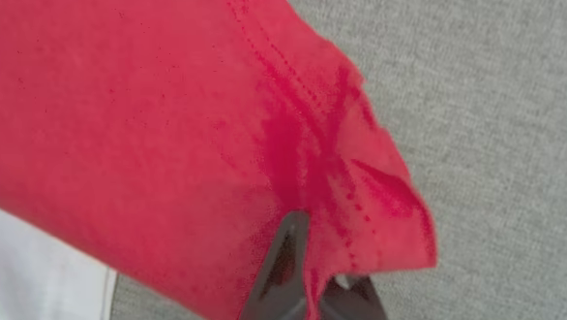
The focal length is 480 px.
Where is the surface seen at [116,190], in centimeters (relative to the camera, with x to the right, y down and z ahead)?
(-5.1, 1.0, 14.6)

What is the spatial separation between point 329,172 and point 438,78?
1.83 inches

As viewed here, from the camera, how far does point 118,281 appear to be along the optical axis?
5.90 inches

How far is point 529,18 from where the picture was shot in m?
0.150

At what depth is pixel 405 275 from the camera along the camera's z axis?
0.483ft

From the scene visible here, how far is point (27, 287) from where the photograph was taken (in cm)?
14.2

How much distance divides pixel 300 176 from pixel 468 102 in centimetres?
5.8

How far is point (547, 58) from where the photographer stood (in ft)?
0.490

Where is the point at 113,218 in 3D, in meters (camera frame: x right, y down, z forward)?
(-0.052, 0.018, 0.146)

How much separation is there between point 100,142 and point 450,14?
0.115 metres

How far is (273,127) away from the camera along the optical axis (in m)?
0.144

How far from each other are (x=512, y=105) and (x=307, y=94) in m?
0.065

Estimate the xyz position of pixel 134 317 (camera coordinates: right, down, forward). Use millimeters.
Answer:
(-47, 50, 148)

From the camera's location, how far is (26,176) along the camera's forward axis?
145 mm

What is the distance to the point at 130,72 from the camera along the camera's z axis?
0.146 m

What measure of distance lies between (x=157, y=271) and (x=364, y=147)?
0.074 m

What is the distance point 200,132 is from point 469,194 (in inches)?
3.38

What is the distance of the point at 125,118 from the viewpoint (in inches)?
5.74
